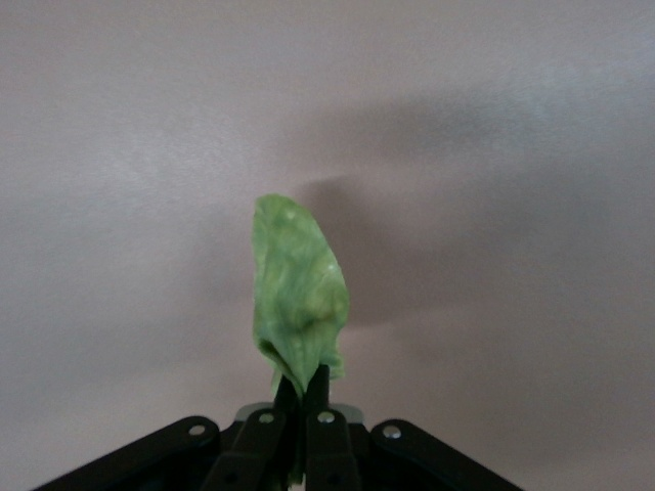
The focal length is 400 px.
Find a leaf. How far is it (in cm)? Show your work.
Pixel: (299, 307)
Opposite edges: (299, 204), (301, 397)
Span in the image = √((301 − 299)² + (397 − 204)²) = 193 px
Real span ≈ 7.8 cm
Depth = focal length × real span / span in the image = 400 × 7.8 / 193 = 16.2 cm
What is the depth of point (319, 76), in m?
0.223
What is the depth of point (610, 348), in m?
0.266
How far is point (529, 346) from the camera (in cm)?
26.3
